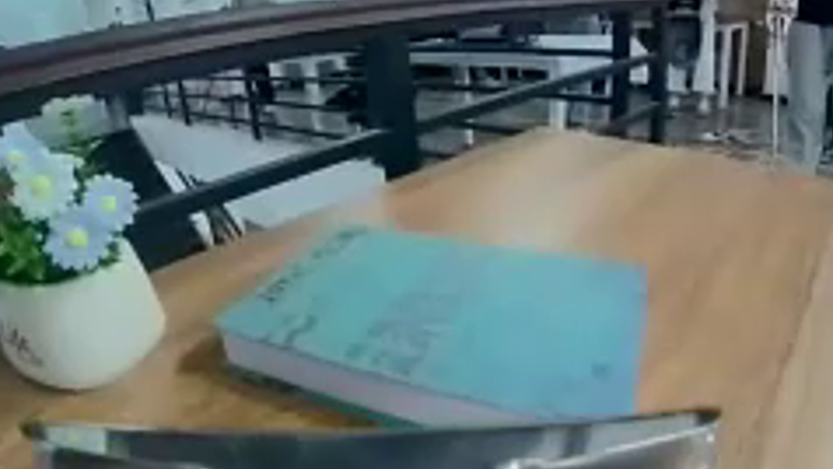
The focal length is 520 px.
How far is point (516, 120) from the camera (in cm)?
222.4
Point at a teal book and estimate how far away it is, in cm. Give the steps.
Pixel: (446, 323)
Opposite edges: (230, 305), (637, 356)
Size in pixels = sqrt((637 - 230)^2 + (356 - 305)^2) = 410 px
Actual size: about 25.1 cm
Depth = focal length * actual size / size in pixels = 520 * 25.1 / 410 = 31.8 cm
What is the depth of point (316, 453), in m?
0.094
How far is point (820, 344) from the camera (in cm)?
28.1
